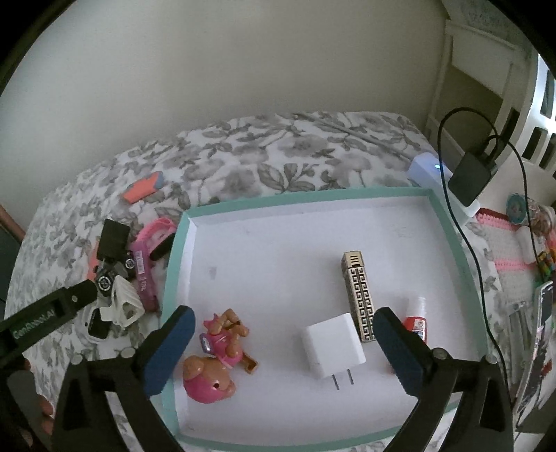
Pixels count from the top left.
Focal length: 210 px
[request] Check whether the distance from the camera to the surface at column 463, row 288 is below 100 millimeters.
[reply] no
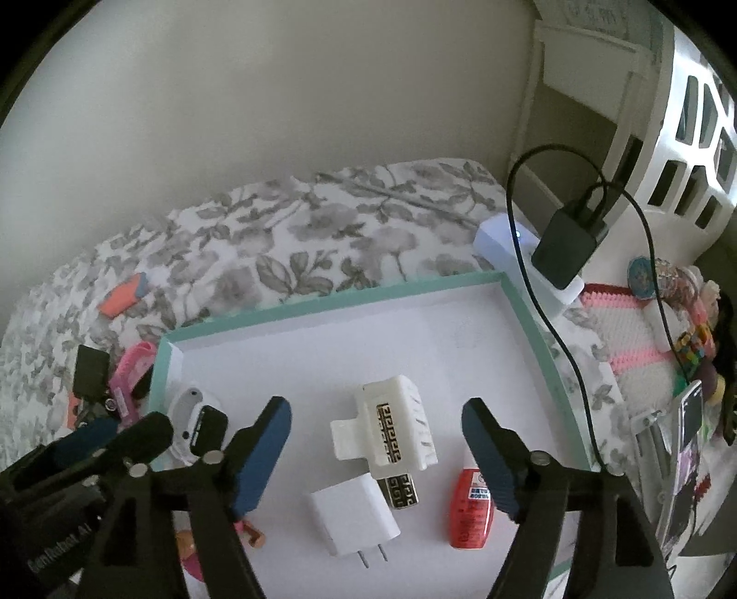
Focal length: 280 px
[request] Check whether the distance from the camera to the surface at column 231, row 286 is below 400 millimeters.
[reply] yes
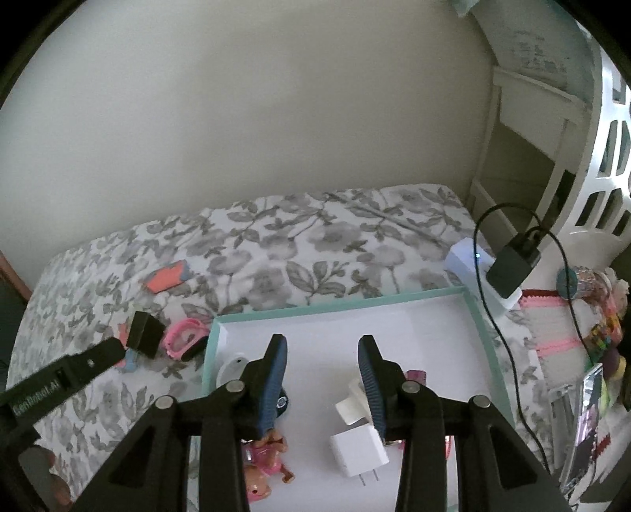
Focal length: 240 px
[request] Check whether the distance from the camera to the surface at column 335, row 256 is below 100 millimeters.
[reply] no
